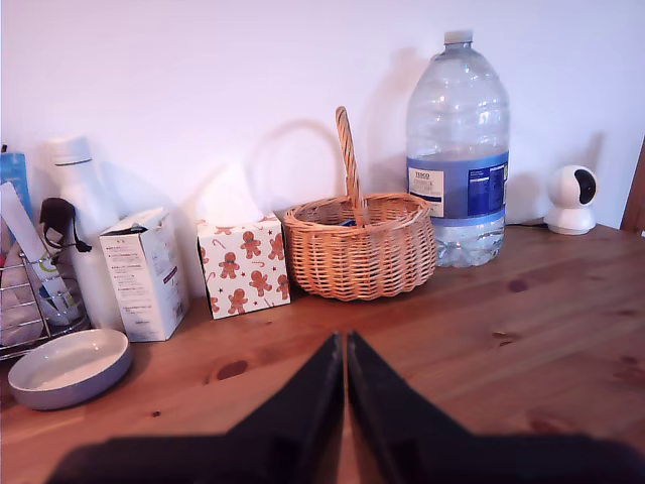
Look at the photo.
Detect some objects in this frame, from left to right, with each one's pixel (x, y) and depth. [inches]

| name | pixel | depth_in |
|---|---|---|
| metal wire basket | [44, 304] | 23.1 |
| shallow round bowl | [73, 368] | 20.8 |
| white bottle | [82, 188] | 21.8 |
| white cardboard box | [140, 251] | 21.8 |
| gingerbread print tissue box | [244, 268] | 24.8 |
| wicker basket | [351, 247] | 23.5 |
| large plastic water bottle | [459, 121] | 25.9 |
| white security camera | [571, 189] | 31.3 |

